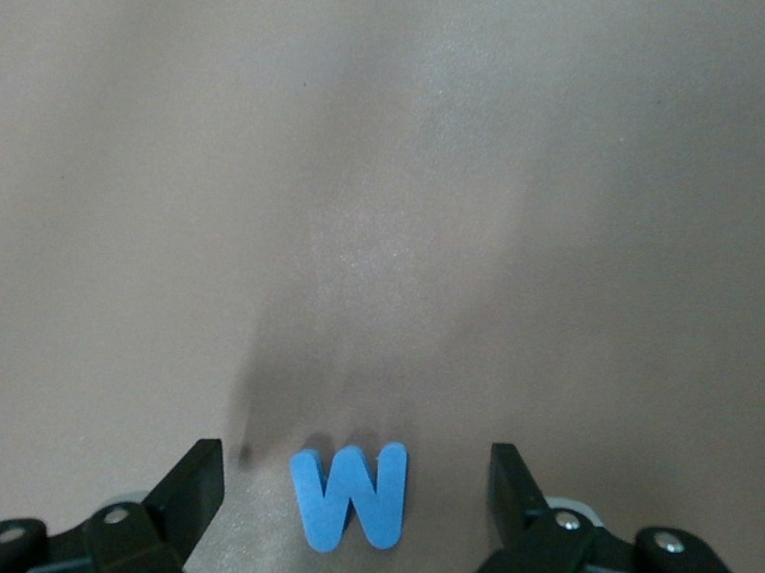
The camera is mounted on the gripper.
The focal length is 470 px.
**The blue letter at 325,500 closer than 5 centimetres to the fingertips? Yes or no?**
yes

